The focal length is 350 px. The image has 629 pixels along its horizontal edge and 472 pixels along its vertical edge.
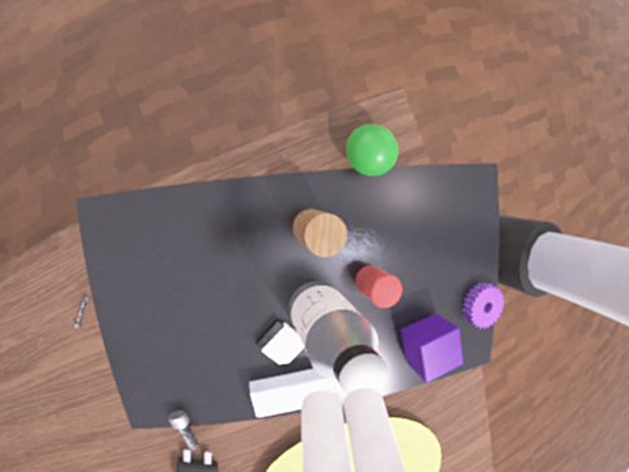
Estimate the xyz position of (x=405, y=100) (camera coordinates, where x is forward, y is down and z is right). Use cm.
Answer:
(30.5, -12.7, 8.6)

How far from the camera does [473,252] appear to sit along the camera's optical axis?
1.126 feet

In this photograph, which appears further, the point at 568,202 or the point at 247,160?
the point at 568,202

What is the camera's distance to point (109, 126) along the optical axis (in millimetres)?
908

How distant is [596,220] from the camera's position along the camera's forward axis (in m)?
1.428

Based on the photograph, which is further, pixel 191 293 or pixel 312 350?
pixel 191 293

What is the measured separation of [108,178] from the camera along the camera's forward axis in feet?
3.051

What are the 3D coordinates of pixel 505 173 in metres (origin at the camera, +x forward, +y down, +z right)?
(1.237, -0.245, 0.758)

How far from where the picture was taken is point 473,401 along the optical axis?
1.242ft

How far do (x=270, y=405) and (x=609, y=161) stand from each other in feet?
6.822

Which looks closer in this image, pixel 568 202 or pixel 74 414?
pixel 74 414

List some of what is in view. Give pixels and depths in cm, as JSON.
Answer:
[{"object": "ball", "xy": [371, 150], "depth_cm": 26.1}, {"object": "cylinder", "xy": [320, 232], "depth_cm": 25.0}, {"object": "bottle", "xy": [337, 337], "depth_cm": 21.0}, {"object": "block", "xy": [286, 391], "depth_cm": 29.3}, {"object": "plug", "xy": [279, 342], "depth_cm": 29.9}, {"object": "cube", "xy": [433, 346], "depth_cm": 29.7}]

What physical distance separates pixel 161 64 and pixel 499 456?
2.408m

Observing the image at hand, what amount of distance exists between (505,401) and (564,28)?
6.245 ft

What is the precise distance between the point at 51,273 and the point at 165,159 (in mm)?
786

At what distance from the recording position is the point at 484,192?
13.26 inches

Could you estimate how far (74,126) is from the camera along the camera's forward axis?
0.878 m

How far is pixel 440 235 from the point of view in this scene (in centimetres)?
33.1
